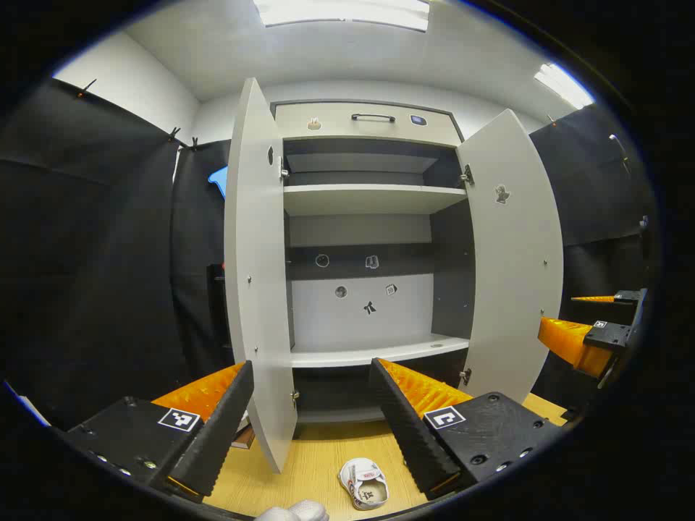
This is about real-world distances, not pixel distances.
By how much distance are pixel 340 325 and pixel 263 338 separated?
0.52m

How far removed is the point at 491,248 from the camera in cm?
48.5

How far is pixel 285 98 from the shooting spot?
1519mm

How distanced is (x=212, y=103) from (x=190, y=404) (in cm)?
253.0

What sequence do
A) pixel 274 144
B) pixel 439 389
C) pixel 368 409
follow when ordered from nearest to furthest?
pixel 439 389 < pixel 274 144 < pixel 368 409

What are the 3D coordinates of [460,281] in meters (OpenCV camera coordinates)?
(0.343, 0.071, 0.642)

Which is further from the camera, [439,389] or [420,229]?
[420,229]

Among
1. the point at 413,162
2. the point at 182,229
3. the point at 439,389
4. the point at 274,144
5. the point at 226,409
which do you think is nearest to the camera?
the point at 226,409

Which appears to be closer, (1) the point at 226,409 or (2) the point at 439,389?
(1) the point at 226,409

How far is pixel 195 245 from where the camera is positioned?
969 millimetres

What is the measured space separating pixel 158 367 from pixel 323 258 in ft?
3.10

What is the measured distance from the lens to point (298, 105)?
0.52 meters

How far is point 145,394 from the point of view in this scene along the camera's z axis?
1.760 ft

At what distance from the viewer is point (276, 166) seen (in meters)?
0.43

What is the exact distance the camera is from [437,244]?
2.597ft

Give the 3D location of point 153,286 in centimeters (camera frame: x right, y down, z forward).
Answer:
(-85.4, 12.9, 75.5)

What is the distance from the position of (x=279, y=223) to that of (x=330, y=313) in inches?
18.00

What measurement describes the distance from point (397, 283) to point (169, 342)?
1.06 m

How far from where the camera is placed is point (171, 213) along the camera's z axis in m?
0.92

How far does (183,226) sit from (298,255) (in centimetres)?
70.4

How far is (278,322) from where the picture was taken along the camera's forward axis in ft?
1.32

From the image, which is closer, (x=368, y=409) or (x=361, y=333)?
(x=368, y=409)

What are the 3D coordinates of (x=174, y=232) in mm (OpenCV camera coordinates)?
(-866, -167, 922)
